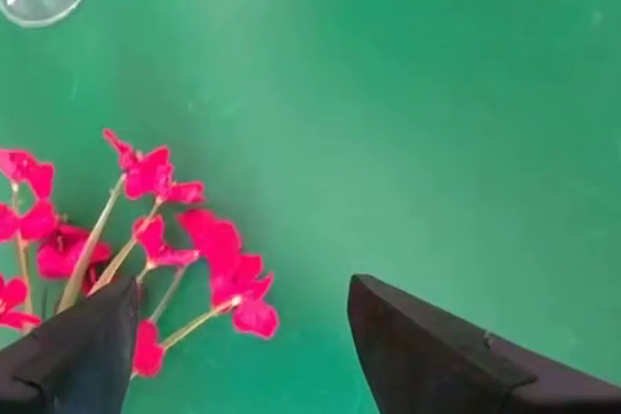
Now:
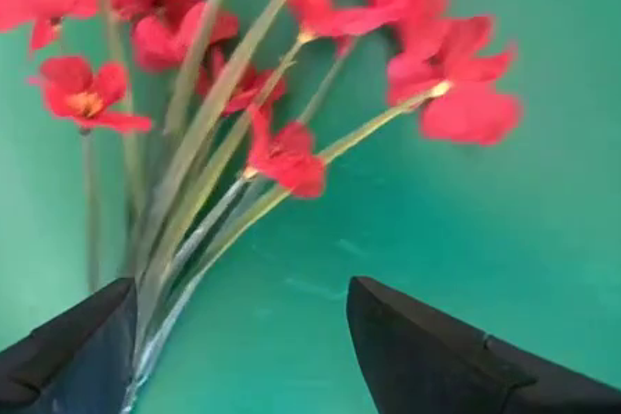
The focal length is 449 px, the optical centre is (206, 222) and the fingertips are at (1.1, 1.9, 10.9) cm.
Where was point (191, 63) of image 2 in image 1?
[77, 275]
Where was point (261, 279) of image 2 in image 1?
out of view
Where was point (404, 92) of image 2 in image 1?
[217, 300]
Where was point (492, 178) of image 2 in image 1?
[272, 359]
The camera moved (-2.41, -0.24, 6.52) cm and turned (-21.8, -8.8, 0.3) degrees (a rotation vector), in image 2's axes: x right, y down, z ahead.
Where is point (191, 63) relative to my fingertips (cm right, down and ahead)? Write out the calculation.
In image 1: (77, 275)
Lens distortion: small
Corrected for the turn = (77, 275) rotated by (21.8, 8.8, -0.3) degrees = (147, 102)
Parallax in x = 147 - 191 = -44 px
Pixels from centre = 147 - 206 = -59 px
Depth = (focal length * move right - pixels from centre * move ahead) / parallax = (449 * (-2.41) - (-59) * 6.52) / (-44) = (-1082.09 - (-384.68)) / (-44) = -697.41 / (-44) = 15.9 cm
Right of the camera = (x - centre x) * depth / focal length = (191 - 206) * 15.9 / 449 = -0.5 cm
Down from the camera = (y - centre y) * depth / focal length = (63 - 222) * 15.9 / 449 = -5.6 cm
Offset = (right, down, depth) - fingertips = (-0.5, -5.6, 15.9) - (1.1, 1.9, 10.9) = (-1.6, -7.5, 5.0) cm
Is that point where the fingertips would close? no
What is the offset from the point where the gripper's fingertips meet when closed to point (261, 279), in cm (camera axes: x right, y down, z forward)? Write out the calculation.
In image 1: out of view, so can't triangulate
Depth by eye ~ 16.4 cm
Right of the camera = (x - centre x) * depth / focal length = (261 - 206) * 16.4 / 449 = 2.0 cm
Down from the camera = (y - centre y) * depth / focal length = (279 - 222) * 16.4 / 449 = 2.1 cm
Offset = (right, down, depth) - fingertips = (2.0, 2.1, 16.4) - (1.1, 1.9, 10.9) = (0.9, 0.2, 5.5) cm
Is that point where the fingertips would close? no
